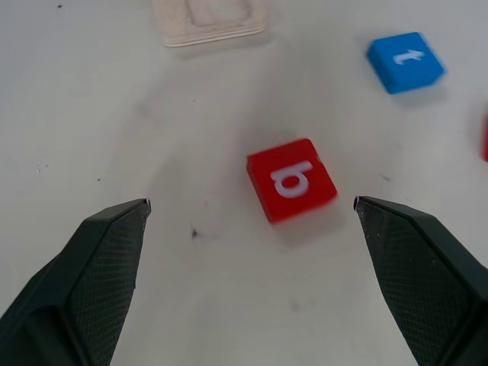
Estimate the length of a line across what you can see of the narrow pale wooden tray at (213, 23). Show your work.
Real span ≈ 6.4 cm
Edge pixels: (159, 23), (265, 23)
Span in the image = 265 − 159 = 106 px
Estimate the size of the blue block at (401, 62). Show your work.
Real span ≈ 3.5 cm
Edge pixels: (378, 76), (428, 47)
Span in the image = √((428 − 378)² + (76 − 47)²) = 58 px
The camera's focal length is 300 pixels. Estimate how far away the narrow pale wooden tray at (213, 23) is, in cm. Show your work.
Depth = focal length × real span / span in the image = 300 × 6.4 / 106 = 18.1 cm
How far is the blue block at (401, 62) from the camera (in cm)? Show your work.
Depth = focal length × real span / span in the image = 300 × 3.5 / 58 = 18.1 cm
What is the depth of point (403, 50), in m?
0.17
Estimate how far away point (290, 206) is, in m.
0.13
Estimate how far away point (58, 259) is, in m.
0.06
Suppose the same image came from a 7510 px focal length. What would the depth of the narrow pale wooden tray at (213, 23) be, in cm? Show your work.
Depth = focal length × real span / span in the image = 7510 × 6.4 / 106 = 453.4 cm
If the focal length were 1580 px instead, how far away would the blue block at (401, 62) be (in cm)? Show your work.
Depth = focal length × real span / span in the image = 1580 × 3.5 / 58 = 95.3 cm
